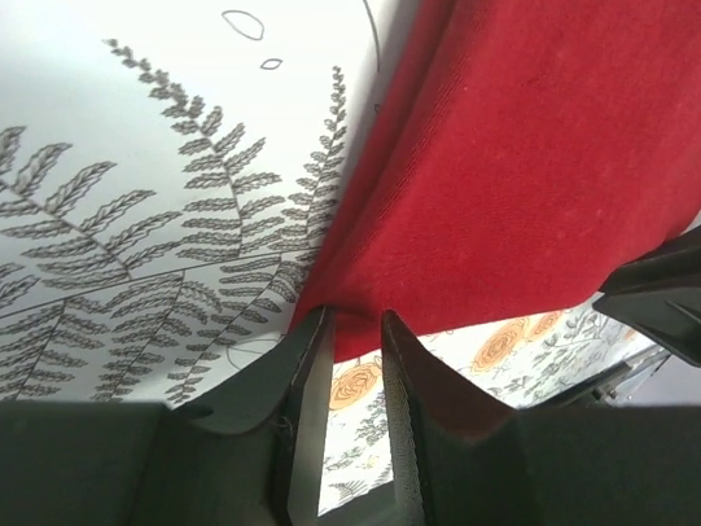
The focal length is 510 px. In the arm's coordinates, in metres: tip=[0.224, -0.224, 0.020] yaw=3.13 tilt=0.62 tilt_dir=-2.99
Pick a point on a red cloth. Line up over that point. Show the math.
Red cloth: pixel (581, 83)
Spot straight below the gripper: (346, 311)
Offset right in the image ~ 0.083 m
Offset up in the image ~ 0.049 m
Image right, in the arm's axes = (cos(yaw), sin(yaw)) = (cos(3.13), sin(3.13)) = (-1.000, 0.012)
Image up, in the arm's axes = (-sin(yaw), cos(yaw)) = (-0.012, -1.000)
Move = offset right * image right + offset up * image up = 0.083 * (-1.000, 0.012) + 0.049 * (-0.012, -1.000) = (-0.084, -0.048) m
New position = tip + move = (0.224, -0.224) + (-0.084, -0.048) = (0.140, -0.272) m
Length of the move = sqrt((-0.084)**2 + (-0.048)**2) = 0.097 m
Already lined up (within 0.02 m)? 0.097 >= 0.02, so no
